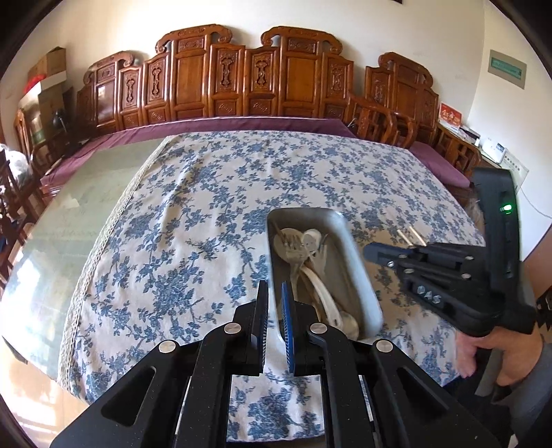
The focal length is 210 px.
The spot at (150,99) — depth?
~1.037 metres
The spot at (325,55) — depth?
~0.972 metres
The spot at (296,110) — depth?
~1.197 metres
